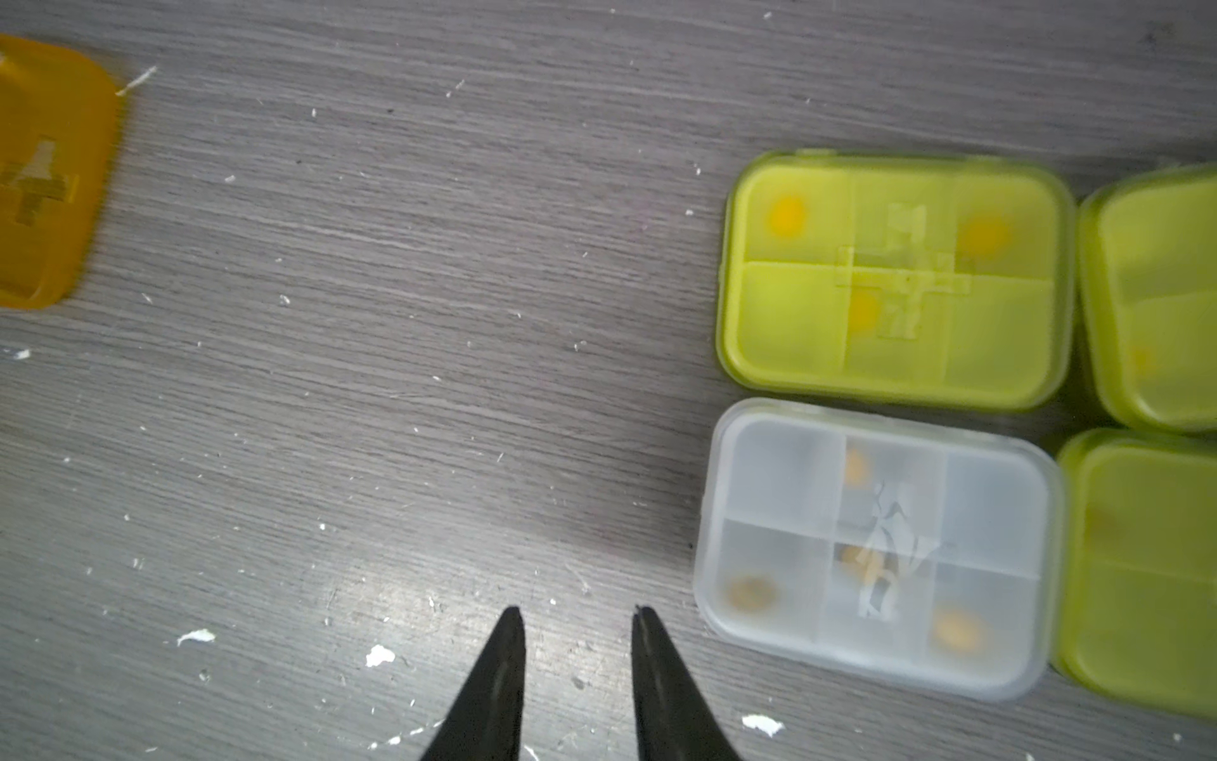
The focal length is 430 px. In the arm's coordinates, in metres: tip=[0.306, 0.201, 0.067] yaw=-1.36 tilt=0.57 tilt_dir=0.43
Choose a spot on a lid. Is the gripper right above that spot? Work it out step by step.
Lid: pixel (881, 540)
Spot straight below the gripper: (615, 553)
Error right in the image: about 0.076 m
Error up in the image: about 0.012 m
Image right, in the arm's axes = (cos(yaw), sin(yaw)) = (cos(-1.36), sin(-1.36)) = (0.209, -0.978)
Image up, in the arm's axes = (-sin(yaw), cos(yaw)) = (0.978, 0.209)
Move = error right * image right + error up * image up = 0.076 * (0.209, -0.978) + 0.012 * (0.978, 0.209) = (0.028, -0.072) m
New position = tip + move = (0.306, 0.201) + (0.028, -0.072) = (0.334, 0.129) m
Distance to move = sqrt(0.028^2 + (-0.072)^2) = 0.077 m
Lined up (within 0.02 m)? 0.077 >= 0.02, so no
